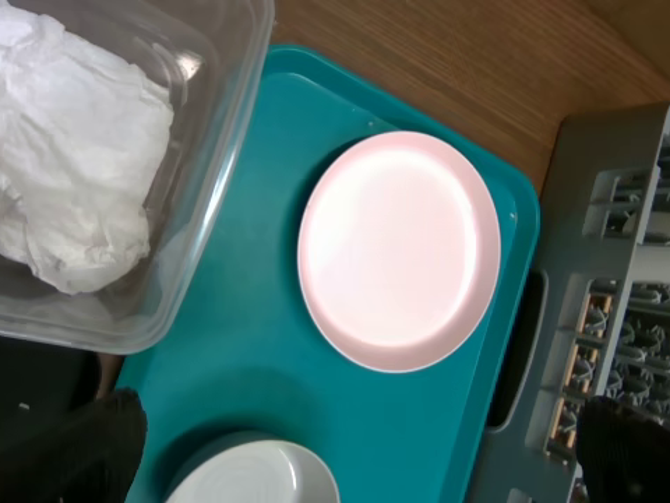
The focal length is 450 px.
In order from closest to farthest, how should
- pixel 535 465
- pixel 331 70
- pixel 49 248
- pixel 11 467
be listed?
pixel 11 467, pixel 49 248, pixel 331 70, pixel 535 465

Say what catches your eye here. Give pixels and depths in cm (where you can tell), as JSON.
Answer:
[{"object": "paper napkin", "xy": [42, 155], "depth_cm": 24.1}, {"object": "clear tub", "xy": [215, 168]}]

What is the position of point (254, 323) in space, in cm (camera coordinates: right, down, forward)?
(-5.6, 5.1, 32.7)

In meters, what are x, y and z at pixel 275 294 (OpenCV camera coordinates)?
(-0.042, 0.031, 0.332)

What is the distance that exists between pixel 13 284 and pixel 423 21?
34.6 centimetres

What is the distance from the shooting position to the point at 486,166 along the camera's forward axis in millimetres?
393

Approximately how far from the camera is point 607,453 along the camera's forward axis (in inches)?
3.18

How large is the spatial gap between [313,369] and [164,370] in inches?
4.15

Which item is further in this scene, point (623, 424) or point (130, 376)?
point (130, 376)

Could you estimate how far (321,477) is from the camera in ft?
1.087

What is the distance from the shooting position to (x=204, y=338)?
314 millimetres

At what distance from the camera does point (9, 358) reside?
268 mm

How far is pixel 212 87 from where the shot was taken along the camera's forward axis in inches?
11.53

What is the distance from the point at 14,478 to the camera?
63 mm

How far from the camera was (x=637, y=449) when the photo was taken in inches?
2.84

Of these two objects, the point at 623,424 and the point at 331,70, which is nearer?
the point at 623,424

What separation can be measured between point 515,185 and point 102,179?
0.329 metres

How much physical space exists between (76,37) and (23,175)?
2.99 inches
